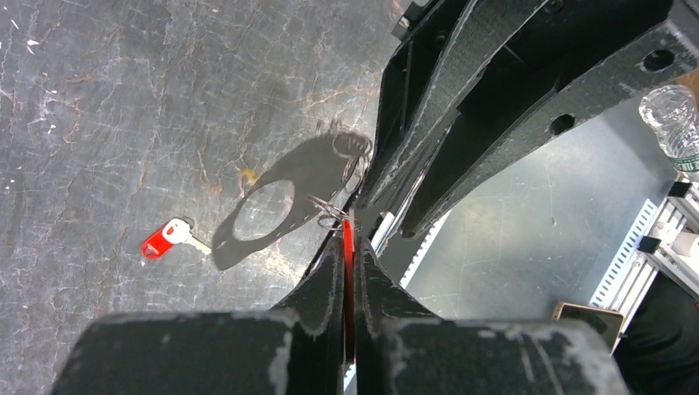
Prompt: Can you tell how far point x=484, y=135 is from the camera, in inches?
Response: Maybe 5.8 in.

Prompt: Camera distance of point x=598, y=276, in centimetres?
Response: That's 60.0 cm.

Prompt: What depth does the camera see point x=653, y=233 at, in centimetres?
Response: 62.6 cm, roughly.

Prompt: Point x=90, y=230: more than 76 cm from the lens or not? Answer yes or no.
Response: no

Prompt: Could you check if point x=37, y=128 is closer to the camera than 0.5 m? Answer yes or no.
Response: yes

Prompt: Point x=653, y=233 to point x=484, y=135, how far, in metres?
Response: The distance is about 0.680 m.

